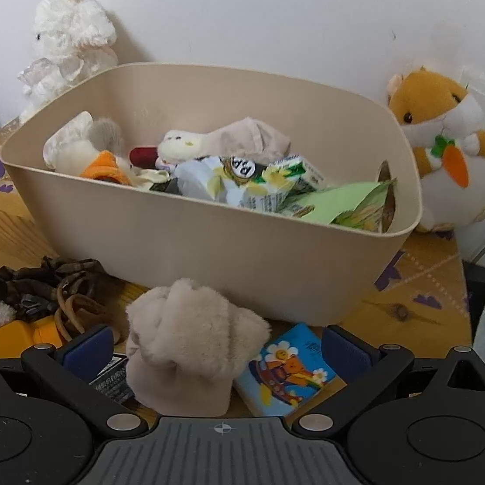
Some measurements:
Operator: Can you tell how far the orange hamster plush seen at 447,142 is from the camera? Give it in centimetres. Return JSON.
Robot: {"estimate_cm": 23.5}
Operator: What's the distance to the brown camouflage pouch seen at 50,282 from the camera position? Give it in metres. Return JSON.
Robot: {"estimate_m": 0.216}
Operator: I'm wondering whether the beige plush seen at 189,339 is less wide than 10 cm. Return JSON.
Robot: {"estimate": true}
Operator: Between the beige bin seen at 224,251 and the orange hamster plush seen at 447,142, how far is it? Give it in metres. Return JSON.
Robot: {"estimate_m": 0.236}
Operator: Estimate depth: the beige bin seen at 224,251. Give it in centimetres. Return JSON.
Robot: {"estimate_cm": 17.6}
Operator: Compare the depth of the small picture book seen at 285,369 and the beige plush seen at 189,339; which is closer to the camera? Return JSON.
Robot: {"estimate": "beige plush"}
